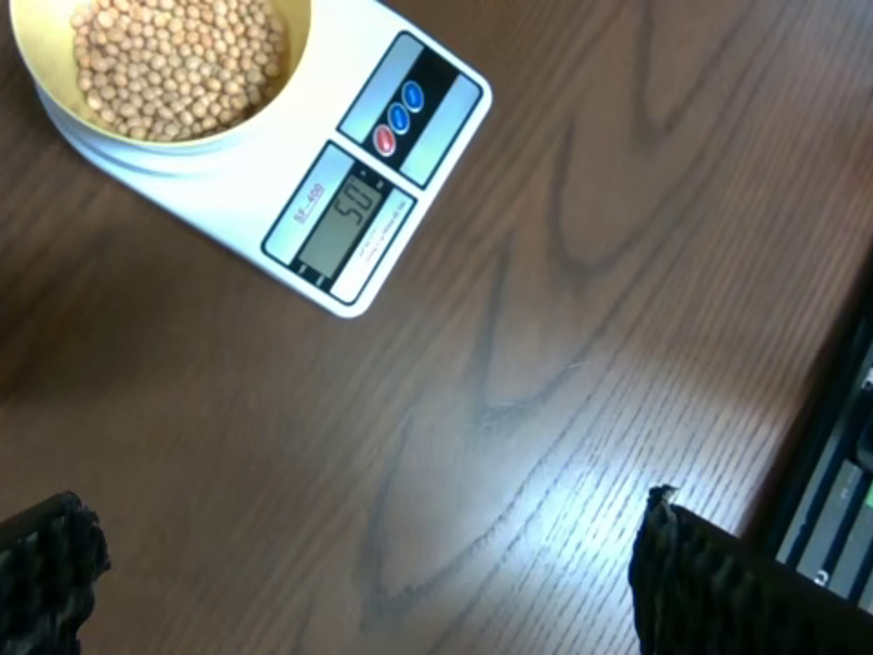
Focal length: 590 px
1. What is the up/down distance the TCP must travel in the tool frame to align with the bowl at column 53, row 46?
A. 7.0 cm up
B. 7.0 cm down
A. 7.0 cm up
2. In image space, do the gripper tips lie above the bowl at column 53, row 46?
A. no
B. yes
A. no
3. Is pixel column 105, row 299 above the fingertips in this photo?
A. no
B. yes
B. yes
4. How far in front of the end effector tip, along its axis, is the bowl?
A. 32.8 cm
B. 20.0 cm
B. 20.0 cm
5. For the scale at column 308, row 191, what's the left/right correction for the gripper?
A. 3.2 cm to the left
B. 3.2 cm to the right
A. 3.2 cm to the left
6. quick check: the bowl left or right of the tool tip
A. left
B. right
A. left
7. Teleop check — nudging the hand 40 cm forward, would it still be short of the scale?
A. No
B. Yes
A. No
